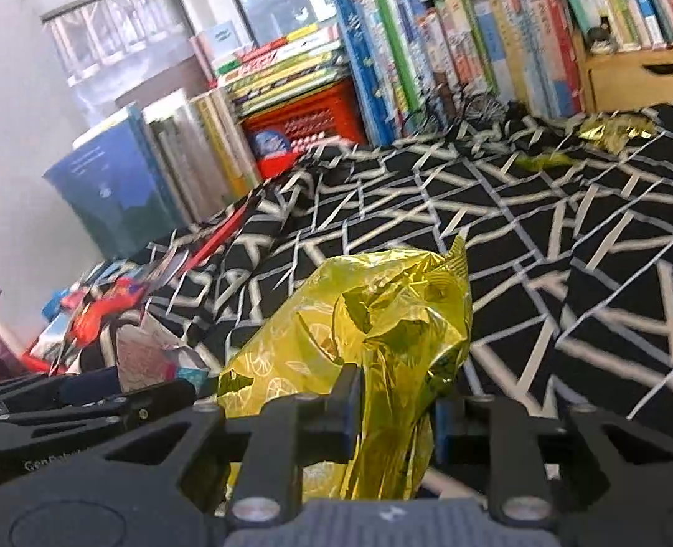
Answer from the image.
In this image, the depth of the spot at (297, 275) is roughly 0.539 meters.
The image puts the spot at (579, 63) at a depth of 0.546 meters.
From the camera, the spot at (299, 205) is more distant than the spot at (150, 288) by 0.130 meters.
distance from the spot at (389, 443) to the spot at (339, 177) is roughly 0.618 meters
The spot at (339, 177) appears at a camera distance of 0.714 meters.
